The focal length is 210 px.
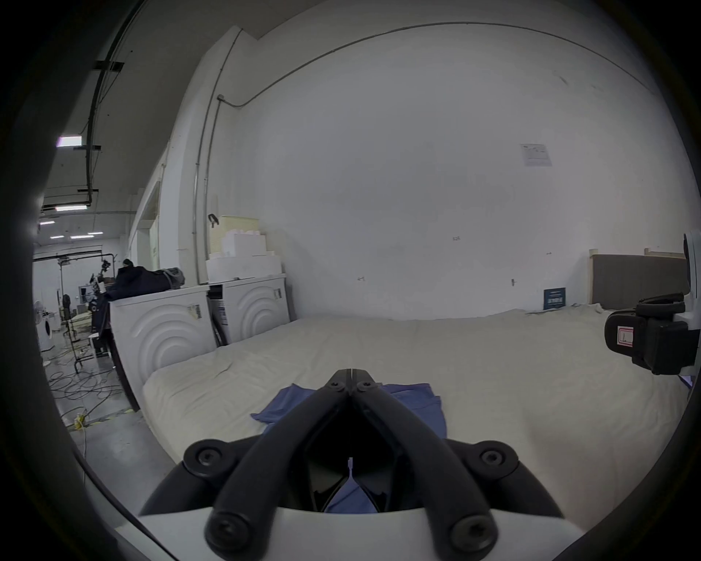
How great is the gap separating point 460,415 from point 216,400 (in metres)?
0.660

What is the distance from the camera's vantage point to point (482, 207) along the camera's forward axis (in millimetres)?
1019

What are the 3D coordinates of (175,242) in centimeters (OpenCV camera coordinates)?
(-158.5, -35.1, 141.0)

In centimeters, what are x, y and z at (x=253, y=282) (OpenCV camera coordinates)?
(-64.0, 1.1, 126.1)

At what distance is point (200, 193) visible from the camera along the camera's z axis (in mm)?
1596

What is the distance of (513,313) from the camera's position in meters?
0.922

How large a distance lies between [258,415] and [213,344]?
753 mm

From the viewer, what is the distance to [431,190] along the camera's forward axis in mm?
1139

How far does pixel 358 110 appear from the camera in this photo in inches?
49.00

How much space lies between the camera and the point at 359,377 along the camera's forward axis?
3.95 inches

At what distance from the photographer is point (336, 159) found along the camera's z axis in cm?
137.4

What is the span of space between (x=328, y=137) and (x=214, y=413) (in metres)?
1.792

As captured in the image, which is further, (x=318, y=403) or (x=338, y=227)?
(x=338, y=227)

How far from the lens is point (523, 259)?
0.943 m

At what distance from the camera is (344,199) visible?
4.555 ft

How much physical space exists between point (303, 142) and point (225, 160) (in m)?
1.109

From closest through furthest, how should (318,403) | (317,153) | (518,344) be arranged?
1. (318,403)
2. (518,344)
3. (317,153)

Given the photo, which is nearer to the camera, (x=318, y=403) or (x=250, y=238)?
(x=318, y=403)

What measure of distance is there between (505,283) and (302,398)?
3.952 feet

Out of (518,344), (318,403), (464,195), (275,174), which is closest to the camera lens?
(318,403)

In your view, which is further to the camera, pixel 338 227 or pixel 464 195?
pixel 338 227

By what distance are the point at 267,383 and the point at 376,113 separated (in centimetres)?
174.6

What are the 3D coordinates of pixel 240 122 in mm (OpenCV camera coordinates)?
(-1351, -1937, 1803)
